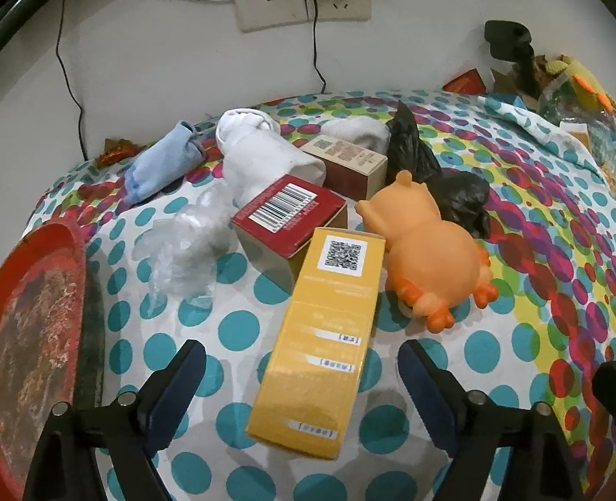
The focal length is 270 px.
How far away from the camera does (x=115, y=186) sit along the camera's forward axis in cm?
26.5

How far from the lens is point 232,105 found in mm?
327

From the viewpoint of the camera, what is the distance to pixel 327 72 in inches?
12.37

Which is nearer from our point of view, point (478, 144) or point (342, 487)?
point (342, 487)

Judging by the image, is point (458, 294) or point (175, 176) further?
point (175, 176)

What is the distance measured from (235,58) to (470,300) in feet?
1.201

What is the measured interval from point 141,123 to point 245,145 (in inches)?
10.54

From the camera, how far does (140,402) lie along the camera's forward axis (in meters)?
0.059

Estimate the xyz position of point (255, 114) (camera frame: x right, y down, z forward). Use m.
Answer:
(-0.048, -0.126, 0.222)

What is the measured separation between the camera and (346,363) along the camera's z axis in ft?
0.253

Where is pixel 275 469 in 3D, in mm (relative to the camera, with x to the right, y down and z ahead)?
(-15, 102, 93)

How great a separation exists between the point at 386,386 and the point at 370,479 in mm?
48

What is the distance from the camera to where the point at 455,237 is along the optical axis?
0.114m

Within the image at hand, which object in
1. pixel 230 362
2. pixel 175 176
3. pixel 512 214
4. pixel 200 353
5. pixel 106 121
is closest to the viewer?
pixel 200 353

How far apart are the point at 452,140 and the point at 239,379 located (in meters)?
0.295

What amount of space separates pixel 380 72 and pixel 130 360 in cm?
44.1

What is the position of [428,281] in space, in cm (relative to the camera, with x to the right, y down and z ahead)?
(5.3, 1.3, 10.9)

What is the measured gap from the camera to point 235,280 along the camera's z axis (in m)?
0.161

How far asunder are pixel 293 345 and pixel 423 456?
8.9cm

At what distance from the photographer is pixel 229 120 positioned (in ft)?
0.707

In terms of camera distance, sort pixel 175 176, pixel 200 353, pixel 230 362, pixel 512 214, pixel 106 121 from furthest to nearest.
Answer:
pixel 106 121 → pixel 175 176 → pixel 512 214 → pixel 230 362 → pixel 200 353

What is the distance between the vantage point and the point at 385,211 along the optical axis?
13.2 cm

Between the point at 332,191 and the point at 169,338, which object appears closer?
the point at 169,338
